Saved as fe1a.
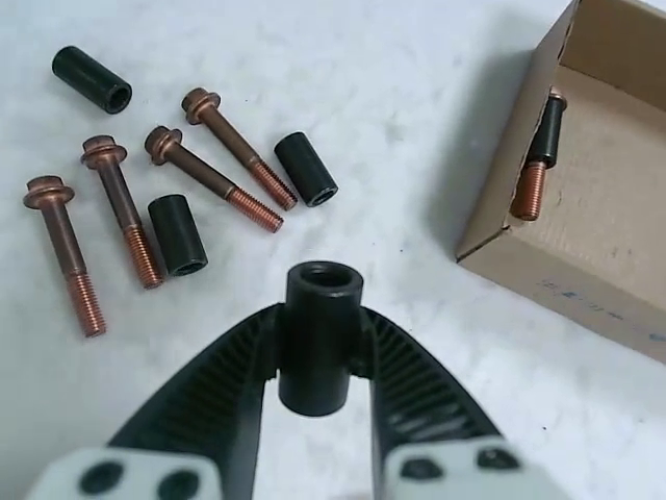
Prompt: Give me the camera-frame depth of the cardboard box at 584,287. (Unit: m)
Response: 0.18 m

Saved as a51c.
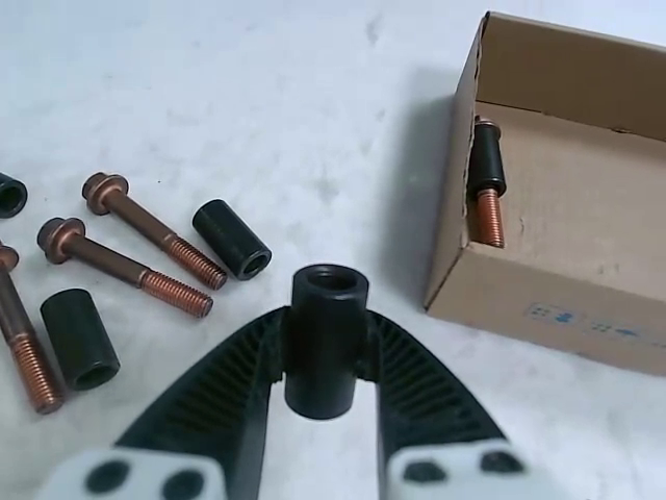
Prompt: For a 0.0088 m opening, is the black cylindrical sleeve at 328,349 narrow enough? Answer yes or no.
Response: No

